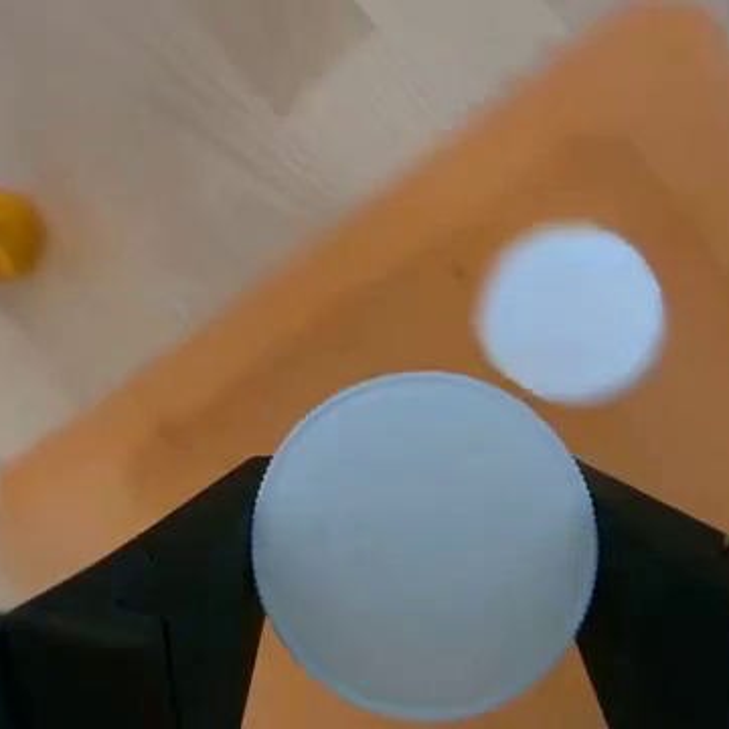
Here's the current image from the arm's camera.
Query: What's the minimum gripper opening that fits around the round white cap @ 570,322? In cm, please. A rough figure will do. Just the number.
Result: 5
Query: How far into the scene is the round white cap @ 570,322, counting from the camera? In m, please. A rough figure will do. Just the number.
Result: 0.16
